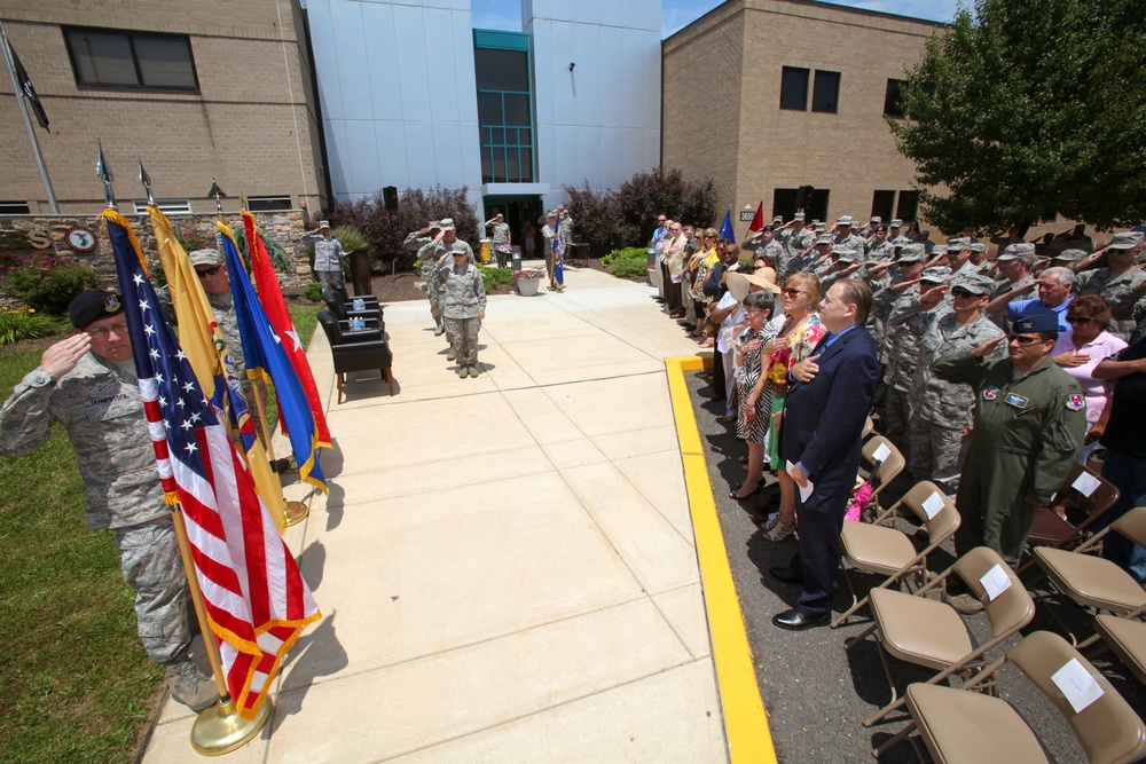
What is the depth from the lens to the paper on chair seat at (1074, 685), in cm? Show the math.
Edges: (1063, 665), (1091, 704)
True size across the view ≈ 19.3 cm
Size in pixels = sqrt((1091 - 1063)^2 + (704 - 665)^2) = 48 px
Focal length ≈ 550 px
Distance from the camera = focal length * true size / size in pixels = 550 * 19.3 / 48 = 221.1 cm
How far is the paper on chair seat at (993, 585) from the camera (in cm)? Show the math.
Edges: (983, 590), (1007, 572)
True size across the view ≈ 14.7 cm
Size in pixels = sqrt((1007 - 983)^2 + (590 - 572)^2) = 30 px
Distance from the camera = focal length * true size / size in pixels = 550 * 14.7 / 30 = 269.5 cm
